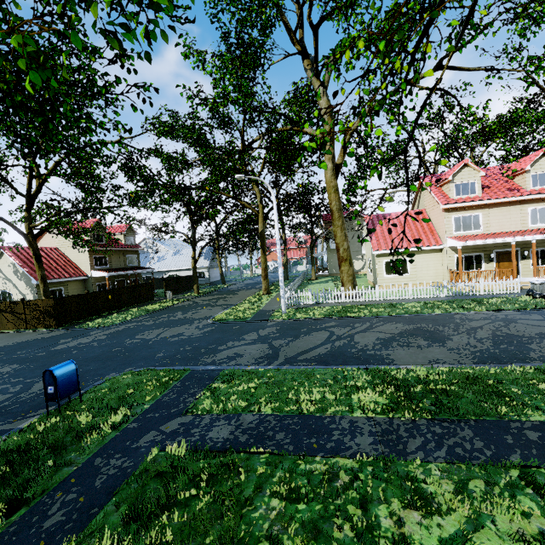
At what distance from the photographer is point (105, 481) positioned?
4773 millimetres

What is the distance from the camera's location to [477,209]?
20.4m

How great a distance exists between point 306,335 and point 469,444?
26.2ft

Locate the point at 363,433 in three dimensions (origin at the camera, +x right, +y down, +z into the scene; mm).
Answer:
(1776, 3160, 5336)

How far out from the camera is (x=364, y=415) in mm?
5895

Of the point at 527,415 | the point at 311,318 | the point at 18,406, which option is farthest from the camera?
the point at 311,318

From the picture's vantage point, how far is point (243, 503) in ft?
13.2

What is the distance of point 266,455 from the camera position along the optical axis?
5020 mm

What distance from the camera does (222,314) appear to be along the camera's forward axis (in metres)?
19.0

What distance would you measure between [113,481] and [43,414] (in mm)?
4181

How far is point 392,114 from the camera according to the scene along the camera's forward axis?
5.17 metres

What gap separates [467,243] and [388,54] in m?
19.9

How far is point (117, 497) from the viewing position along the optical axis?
441 cm

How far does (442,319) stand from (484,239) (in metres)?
9.47

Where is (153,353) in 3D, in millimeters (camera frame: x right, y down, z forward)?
(-5187, 3551, 11898)

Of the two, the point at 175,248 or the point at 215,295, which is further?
the point at 175,248

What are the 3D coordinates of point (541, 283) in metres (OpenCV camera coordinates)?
(15.05, 0.60, 15.27)

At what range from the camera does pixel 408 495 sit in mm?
3916

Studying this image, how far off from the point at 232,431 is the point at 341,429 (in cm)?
227

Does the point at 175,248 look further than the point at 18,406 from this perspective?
Yes

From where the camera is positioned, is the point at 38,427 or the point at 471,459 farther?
the point at 38,427

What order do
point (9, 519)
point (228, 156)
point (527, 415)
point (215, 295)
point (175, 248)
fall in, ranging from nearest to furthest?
point (9, 519) < point (527, 415) < point (228, 156) < point (215, 295) < point (175, 248)

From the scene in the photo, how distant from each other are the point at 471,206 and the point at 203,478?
24.2 meters
